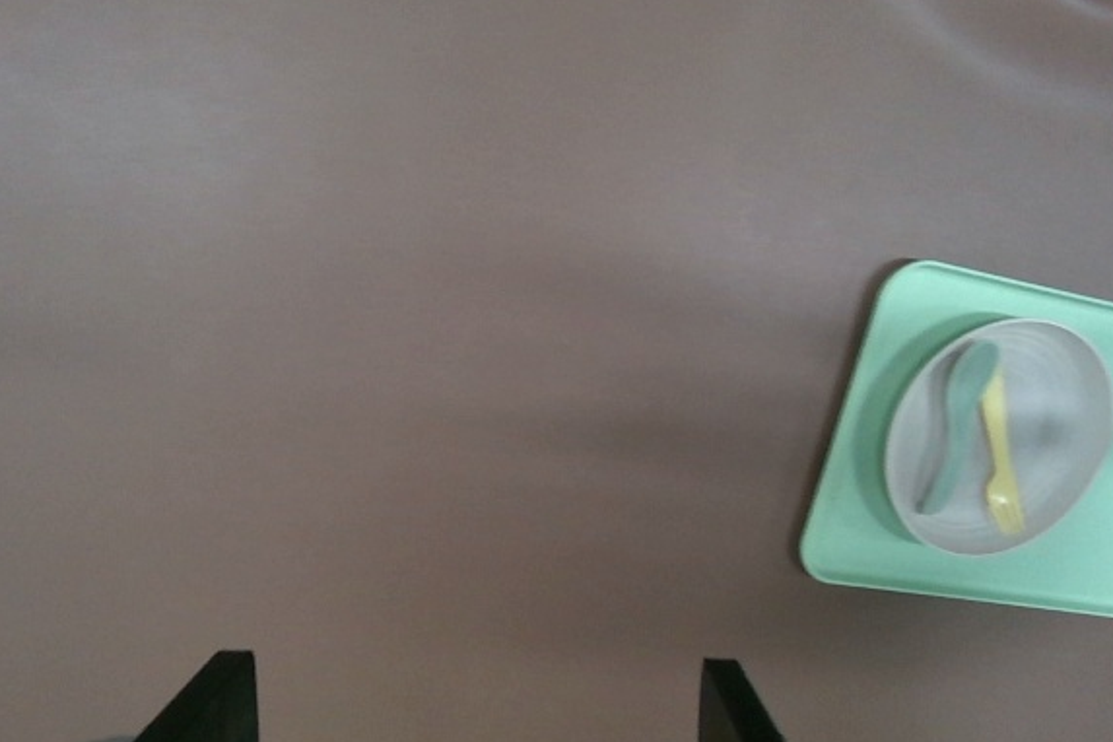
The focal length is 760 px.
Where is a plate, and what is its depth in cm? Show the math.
Location: (1057, 383)
Endpoints: (906, 527), (1089, 345)
Size in pixels = √((1089 − 906)² + (527 − 345)²) = 258 px
Real size ≈ 19.8 cm
Distance from the camera = focal length × real size ÷ size in pixels = 760 × 19.8 ÷ 258 = 58.3 cm
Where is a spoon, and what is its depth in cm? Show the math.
Location: (976, 364)
Endpoints: (924, 514), (982, 343)
Size in pixels = √((982 − 924)² + (514 − 343)²) = 181 px
Real size ≈ 14.2 cm
Distance from the camera = focal length × real size ÷ size in pixels = 760 × 14.2 ÷ 181 = 59.6 cm
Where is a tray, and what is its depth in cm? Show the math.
Location: (1079, 568)
Endpoints: (968, 599), (1006, 279)
Size in pixels = √((1006 − 968)² + (599 − 279)²) = 322 px
Real size ≈ 27.6 cm
Distance from the camera = focal length × real size ÷ size in pixels = 760 × 27.6 ÷ 322 = 65.1 cm
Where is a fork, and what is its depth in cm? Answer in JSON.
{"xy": [1001, 486], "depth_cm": 61.0}
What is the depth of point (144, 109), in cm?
45.9
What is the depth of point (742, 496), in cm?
59.5
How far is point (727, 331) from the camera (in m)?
0.56
